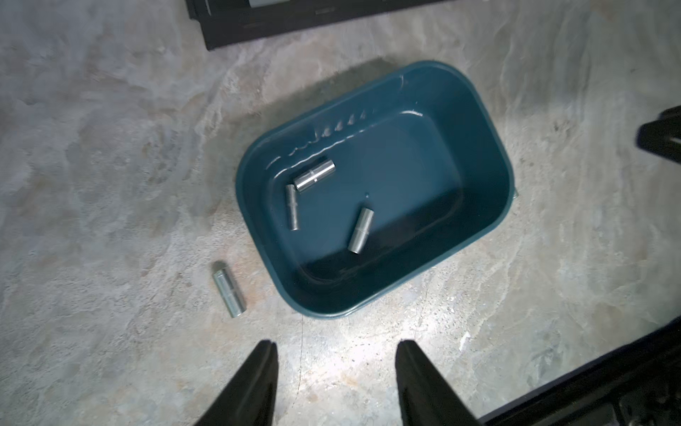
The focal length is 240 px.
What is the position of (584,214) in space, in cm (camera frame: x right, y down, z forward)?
(32.0, -0.3, 30.7)

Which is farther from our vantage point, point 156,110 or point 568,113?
point 568,113

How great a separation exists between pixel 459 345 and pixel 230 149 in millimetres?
338

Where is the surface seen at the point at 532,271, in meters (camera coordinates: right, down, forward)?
(0.243, 0.064, 0.296)

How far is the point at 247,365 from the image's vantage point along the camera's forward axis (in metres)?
0.081

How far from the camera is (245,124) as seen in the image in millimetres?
271

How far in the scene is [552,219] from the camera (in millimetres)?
303

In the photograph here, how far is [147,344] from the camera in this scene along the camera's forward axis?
0.245m

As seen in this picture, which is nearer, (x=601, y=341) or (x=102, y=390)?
(x=102, y=390)

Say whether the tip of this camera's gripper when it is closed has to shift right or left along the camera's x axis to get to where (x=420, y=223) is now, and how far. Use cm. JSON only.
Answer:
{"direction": "right", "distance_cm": 9.9}

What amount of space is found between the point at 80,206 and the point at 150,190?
69mm

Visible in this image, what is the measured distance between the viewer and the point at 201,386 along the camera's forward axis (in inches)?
9.80

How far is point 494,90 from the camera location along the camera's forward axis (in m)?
0.307

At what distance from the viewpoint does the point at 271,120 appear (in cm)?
27.4

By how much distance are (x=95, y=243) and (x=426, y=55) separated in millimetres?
425

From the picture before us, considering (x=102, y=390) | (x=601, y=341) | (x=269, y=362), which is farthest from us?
(x=601, y=341)

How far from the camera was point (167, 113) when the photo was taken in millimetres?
262

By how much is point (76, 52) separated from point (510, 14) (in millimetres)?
520

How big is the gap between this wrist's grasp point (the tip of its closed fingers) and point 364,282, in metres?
0.157

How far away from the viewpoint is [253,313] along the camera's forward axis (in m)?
0.259

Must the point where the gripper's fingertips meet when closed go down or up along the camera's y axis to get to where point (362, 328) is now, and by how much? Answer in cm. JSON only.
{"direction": "down", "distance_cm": 6.8}

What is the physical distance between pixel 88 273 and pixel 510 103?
0.519 metres

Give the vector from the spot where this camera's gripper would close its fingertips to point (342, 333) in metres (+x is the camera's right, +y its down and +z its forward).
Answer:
(0.007, 0.072, 0.173)

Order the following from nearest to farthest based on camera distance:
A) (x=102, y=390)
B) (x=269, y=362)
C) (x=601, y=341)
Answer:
(x=269, y=362) → (x=102, y=390) → (x=601, y=341)

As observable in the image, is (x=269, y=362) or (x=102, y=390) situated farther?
(x=102, y=390)

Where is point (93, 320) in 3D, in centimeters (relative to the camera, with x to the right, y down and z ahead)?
(-24.6, 9.9, 24.1)

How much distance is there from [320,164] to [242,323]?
0.596 feet
